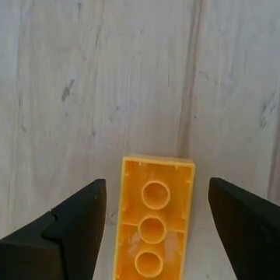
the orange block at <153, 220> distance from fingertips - 0.019 meters
